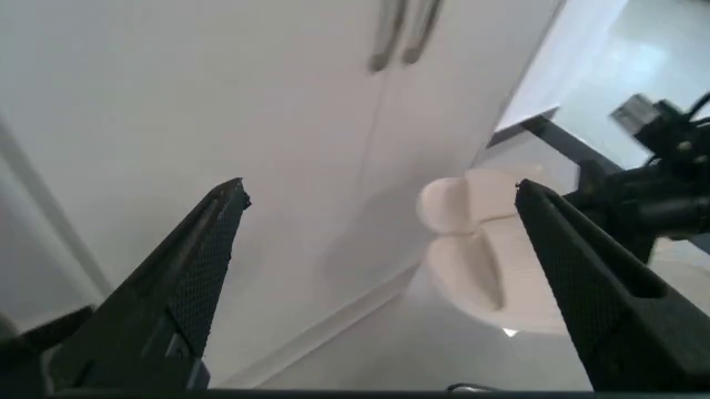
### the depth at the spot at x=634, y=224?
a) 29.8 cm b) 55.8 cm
a

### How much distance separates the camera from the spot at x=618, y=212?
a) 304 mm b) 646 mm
a

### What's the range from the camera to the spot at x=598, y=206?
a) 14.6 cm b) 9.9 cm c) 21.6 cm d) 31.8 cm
d

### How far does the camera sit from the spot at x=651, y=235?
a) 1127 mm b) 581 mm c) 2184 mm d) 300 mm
d

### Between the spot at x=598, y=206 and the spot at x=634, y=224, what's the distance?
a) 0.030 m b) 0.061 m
a

